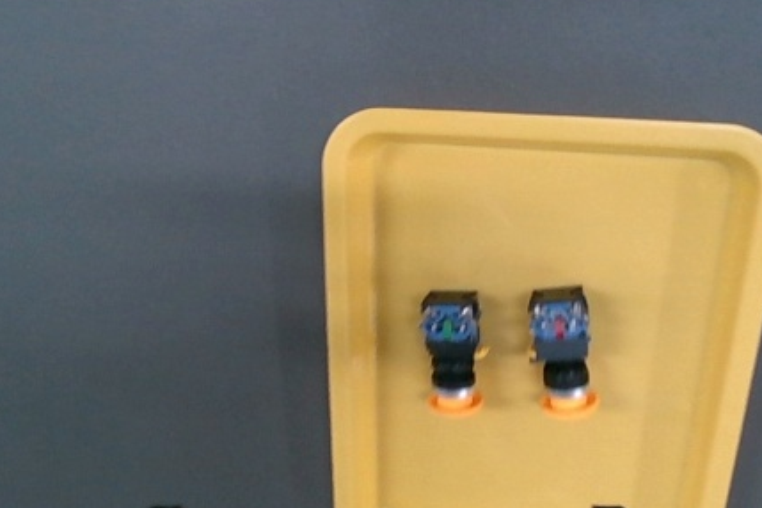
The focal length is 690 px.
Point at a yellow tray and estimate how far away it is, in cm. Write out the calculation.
Position in the image: (654, 214)
Edge pixels: (328, 345), (752, 366)
Apparent size = sqrt((752 - 328)^2 + (366 - 345)^2) = 425 px
Actual size ≈ 26.5 cm
Distance from the camera = focal length * actual size / apparent size = 690 * 26.5 / 425 = 43.0 cm
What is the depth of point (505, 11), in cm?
39.9
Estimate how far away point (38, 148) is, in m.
0.498
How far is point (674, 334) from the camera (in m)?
0.439
